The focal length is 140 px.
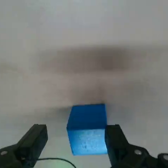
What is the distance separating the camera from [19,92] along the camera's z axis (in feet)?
0.658

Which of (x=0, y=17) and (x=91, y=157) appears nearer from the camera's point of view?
(x=0, y=17)

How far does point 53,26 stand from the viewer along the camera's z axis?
160mm

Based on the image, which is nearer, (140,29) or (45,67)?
(140,29)

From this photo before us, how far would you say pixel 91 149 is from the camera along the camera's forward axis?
0.170 metres

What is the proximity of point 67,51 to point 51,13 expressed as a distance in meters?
0.045

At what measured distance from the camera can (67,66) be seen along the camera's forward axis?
17.9cm

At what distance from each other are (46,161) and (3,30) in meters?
0.238

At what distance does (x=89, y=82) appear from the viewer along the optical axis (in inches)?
7.36

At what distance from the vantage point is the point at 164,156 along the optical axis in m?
0.087

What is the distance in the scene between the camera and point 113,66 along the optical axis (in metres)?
0.176

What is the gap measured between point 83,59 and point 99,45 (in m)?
0.027

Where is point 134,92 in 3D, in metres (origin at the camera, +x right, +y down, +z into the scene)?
(0.071, 0.012, 0.190)

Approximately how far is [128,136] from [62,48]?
175 mm

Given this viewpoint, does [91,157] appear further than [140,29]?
Yes

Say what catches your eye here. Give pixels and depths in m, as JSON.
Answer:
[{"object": "blue cube", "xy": [87, 127], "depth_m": 0.158}]

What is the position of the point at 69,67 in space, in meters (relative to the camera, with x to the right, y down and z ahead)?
(-0.019, -0.022, 0.180)

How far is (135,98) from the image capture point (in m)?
0.194
